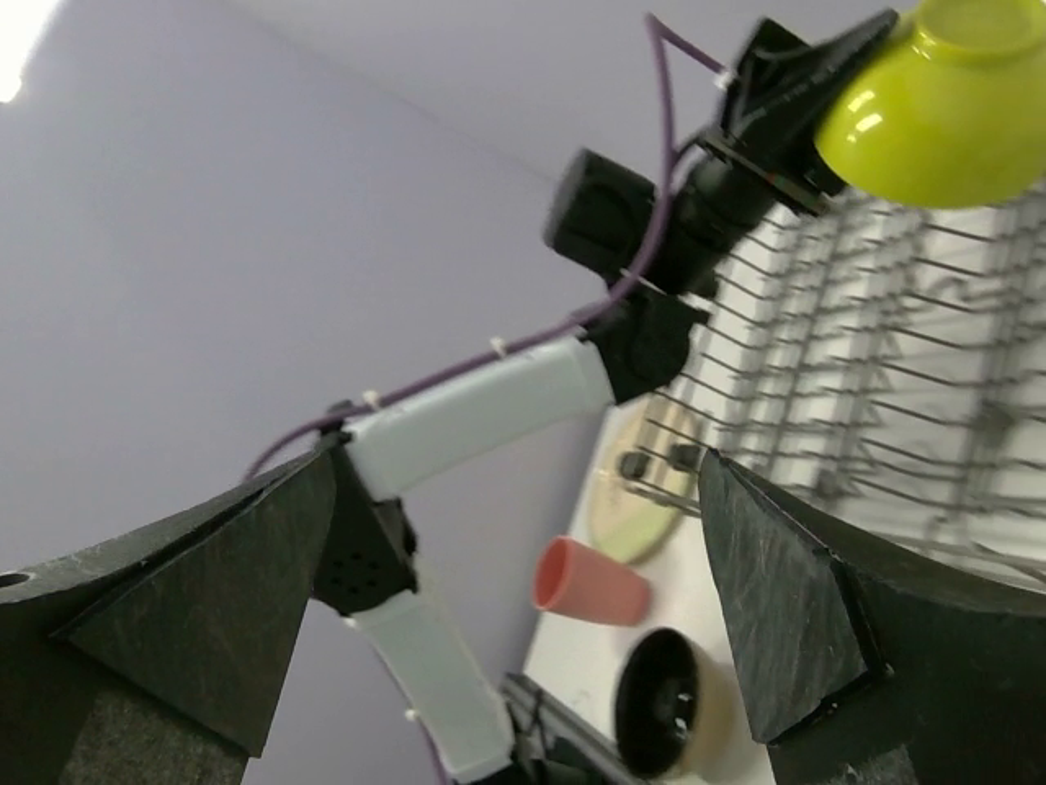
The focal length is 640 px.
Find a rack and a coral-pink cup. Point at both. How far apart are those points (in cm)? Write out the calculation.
Rack: at (867, 368), depth ≈ 52.3 cm
Coral-pink cup: at (579, 584), depth ≈ 63.4 cm
Offset in the image plane ≈ 31.0 cm
Depth offset = 63.4 - 52.3 = 11.1 cm
Total distance = √(offset in the image plane² + depth offset²) = √(31.0² + 11.1²) = 32.9 cm
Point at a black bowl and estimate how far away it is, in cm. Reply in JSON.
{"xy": [659, 686], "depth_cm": 54.9}
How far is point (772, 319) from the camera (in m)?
0.667
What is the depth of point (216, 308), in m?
0.820
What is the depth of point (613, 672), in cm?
67.0
